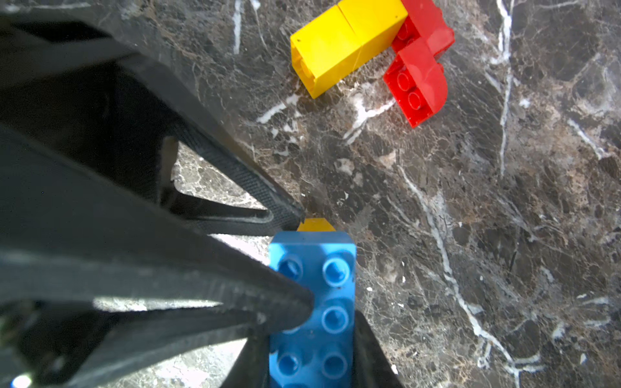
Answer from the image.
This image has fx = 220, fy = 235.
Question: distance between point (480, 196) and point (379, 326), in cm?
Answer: 13.2

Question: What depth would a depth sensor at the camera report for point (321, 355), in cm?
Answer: 7.7

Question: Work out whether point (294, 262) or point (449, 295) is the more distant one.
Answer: point (449, 295)

